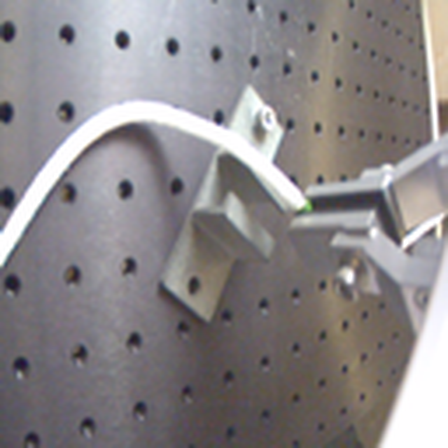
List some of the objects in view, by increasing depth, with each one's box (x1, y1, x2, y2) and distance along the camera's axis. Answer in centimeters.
1. gray metal bracket: [161, 88, 284, 322], 16.2 cm
2. silver screw: [256, 105, 276, 133], 18.3 cm

